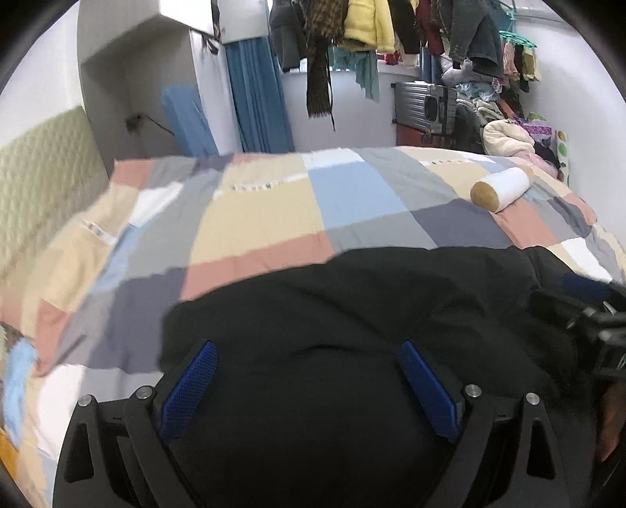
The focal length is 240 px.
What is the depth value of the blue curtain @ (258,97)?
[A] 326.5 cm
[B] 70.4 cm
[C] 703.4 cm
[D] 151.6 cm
[D]
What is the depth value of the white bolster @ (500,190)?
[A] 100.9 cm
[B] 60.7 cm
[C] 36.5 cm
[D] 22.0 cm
[C]
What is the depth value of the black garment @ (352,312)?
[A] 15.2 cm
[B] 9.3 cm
[A]
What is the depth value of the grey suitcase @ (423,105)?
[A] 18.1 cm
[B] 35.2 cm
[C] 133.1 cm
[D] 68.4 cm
[C]
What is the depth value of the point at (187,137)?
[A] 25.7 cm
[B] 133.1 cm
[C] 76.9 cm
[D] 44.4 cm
[C]
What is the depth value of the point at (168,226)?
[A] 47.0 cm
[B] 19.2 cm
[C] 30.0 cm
[A]
